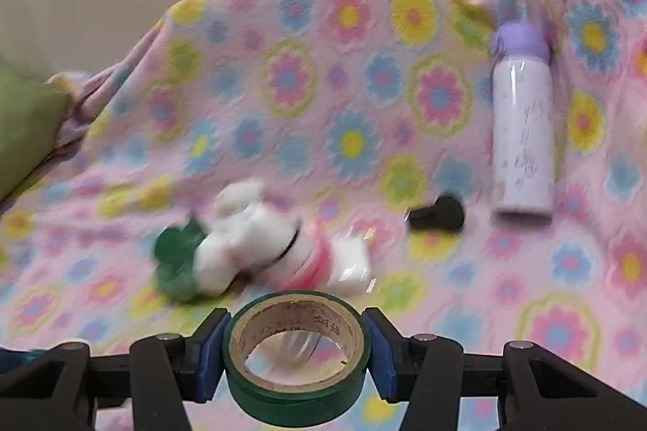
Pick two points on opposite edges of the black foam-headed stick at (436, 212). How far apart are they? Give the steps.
True size ≈ 5.6 cm
Edges: (407, 210), (465, 214)
Apparent size = √((465 − 407)² + (214 − 210)²) = 58 px
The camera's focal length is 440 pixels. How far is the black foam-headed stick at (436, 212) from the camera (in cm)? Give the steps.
Distance from the camera = focal length × true size ÷ apparent size = 440 × 5.6 ÷ 58 = 42.5 cm
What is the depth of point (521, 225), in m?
0.381
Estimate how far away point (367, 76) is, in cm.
43.9
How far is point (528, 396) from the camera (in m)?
0.067
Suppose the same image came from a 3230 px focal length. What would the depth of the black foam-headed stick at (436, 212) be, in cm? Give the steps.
Distance from the camera = focal length × true size ÷ apparent size = 3230 × 5.6 ÷ 58 = 311.9 cm
